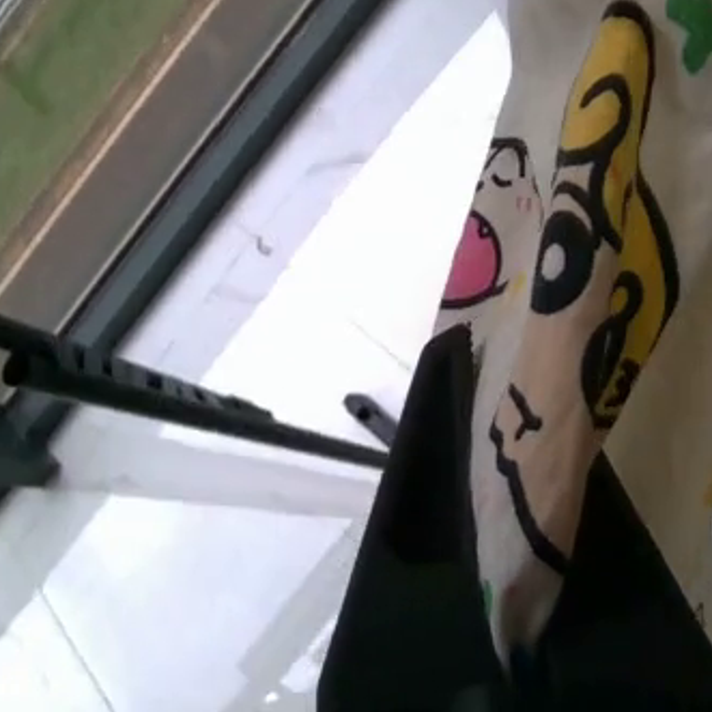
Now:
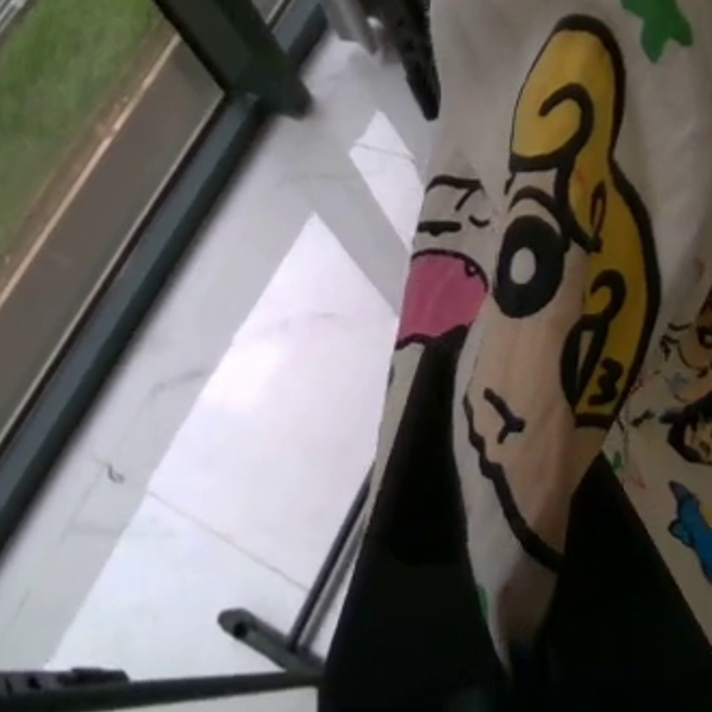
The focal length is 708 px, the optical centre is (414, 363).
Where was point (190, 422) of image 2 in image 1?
[337, 208]
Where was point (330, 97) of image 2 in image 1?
out of view
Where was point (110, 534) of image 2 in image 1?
[250, 305]
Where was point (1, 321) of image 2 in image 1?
[167, 73]
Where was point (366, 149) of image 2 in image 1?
out of view
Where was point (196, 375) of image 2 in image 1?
[349, 161]
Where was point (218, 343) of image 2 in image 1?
[374, 130]
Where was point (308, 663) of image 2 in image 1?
hidden
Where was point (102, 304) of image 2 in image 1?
[263, 72]
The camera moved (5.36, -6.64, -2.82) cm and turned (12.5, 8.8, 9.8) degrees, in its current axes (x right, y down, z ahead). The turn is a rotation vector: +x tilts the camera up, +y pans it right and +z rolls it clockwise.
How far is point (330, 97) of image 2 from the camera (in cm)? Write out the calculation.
Same point in image 1: out of view, so can't triangulate
Depth ~ 146.7 cm
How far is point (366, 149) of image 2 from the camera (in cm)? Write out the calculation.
Same point in image 1: out of view, so can't triangulate
Depth ~ 140.0 cm
